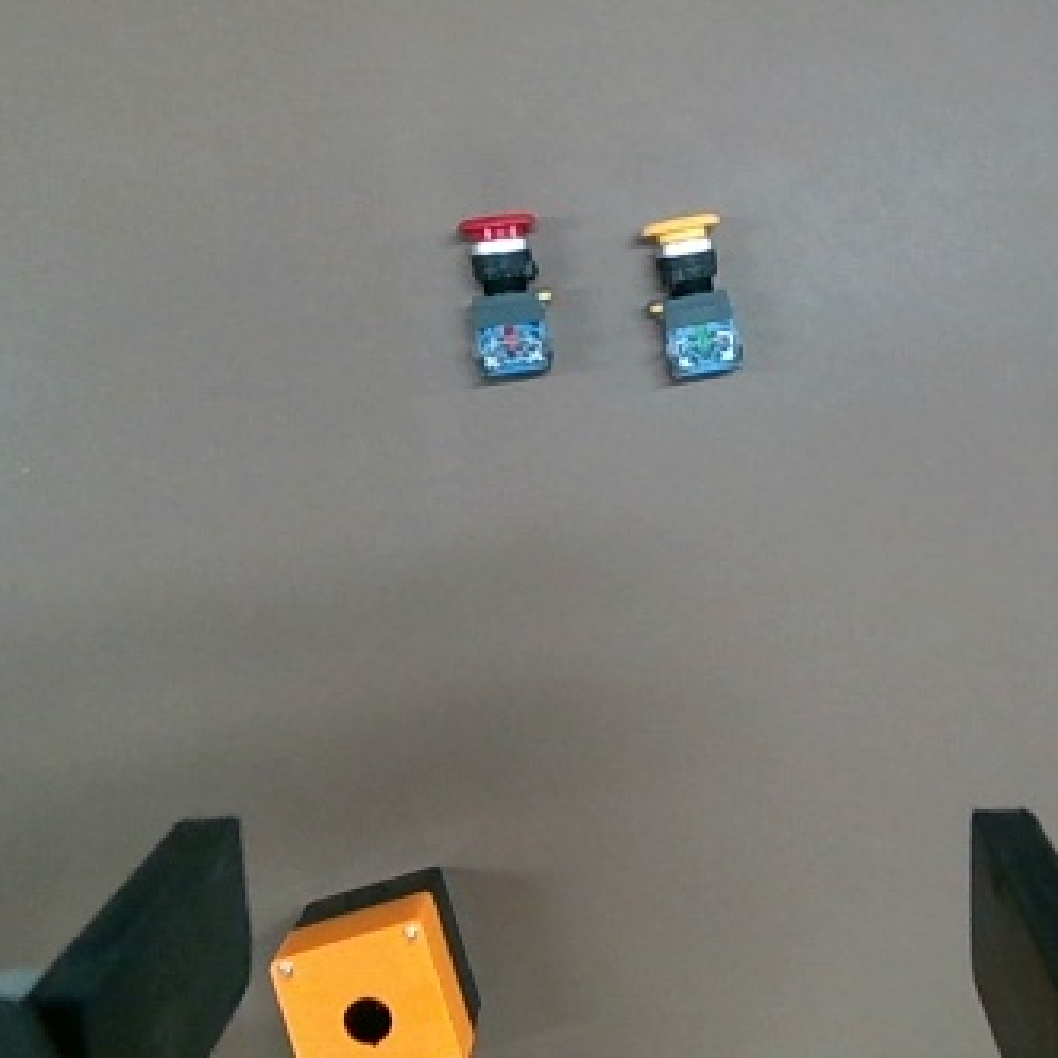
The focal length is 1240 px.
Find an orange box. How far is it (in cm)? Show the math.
Position in the image: (374, 986)
Edge pixels: (283, 1022), (467, 968)
Apparent size = √((467 − 283)² + (1022 − 968)²) = 192 px
Physical size ≈ 8.5 cm
Depth = focal length × physical size / apparent size = 1240 × 8.5 / 192 = 54.9 cm
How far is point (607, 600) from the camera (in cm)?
62.4
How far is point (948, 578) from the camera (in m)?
0.631
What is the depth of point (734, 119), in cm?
62.2
